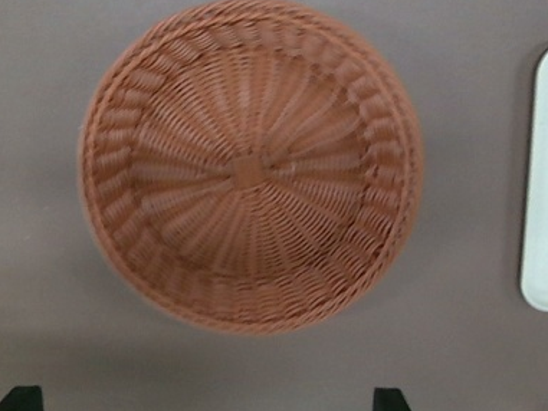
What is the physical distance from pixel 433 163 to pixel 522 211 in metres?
0.103

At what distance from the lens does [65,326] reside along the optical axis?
569 mm

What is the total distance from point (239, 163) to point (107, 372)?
27.2cm

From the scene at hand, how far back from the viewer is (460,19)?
0.498 m

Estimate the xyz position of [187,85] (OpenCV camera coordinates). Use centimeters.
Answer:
(-7.7, -10.6, 49.3)

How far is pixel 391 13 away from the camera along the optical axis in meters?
0.495

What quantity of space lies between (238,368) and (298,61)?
0.320m

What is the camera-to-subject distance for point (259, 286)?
21.33 inches

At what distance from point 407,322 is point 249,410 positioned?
195 mm

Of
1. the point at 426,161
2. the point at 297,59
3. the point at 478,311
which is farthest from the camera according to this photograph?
the point at 478,311

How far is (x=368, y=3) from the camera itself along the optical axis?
0.492 m

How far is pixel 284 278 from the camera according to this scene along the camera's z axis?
21.42 inches

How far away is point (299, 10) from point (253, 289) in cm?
25.8

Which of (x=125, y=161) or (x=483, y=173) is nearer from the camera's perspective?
(x=125, y=161)

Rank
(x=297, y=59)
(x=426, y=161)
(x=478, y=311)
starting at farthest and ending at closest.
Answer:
(x=478, y=311)
(x=426, y=161)
(x=297, y=59)

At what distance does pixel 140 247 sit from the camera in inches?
20.21

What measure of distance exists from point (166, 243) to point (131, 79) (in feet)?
0.525

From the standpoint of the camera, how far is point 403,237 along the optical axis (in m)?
0.492

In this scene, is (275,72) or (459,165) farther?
(459,165)

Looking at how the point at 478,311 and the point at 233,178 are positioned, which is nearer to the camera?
the point at 233,178

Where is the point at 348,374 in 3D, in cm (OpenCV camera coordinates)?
(7.9, 18.0, 59.3)

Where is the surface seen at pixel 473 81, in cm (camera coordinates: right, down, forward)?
(18.1, -11.2, 51.3)

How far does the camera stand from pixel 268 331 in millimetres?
516
